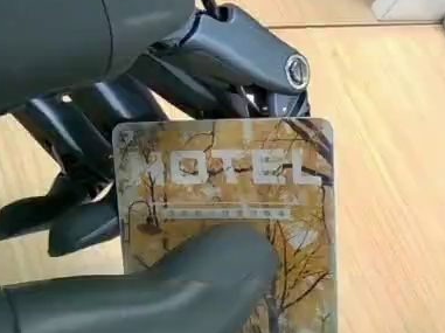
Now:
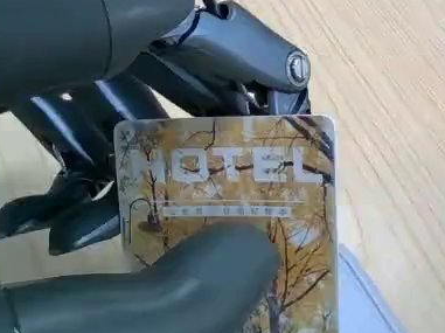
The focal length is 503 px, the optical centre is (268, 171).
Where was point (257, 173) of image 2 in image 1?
moved
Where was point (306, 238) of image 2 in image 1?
moved
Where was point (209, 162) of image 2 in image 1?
moved
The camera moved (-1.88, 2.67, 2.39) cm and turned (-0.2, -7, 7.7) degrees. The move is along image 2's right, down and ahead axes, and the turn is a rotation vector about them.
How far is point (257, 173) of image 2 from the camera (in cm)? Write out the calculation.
In image 1: it moved, so can't triangulate
Depth by eye: about 11.6 cm
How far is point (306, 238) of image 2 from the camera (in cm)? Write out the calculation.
In image 1: it moved, so can't triangulate
Depth by eye: about 11.6 cm
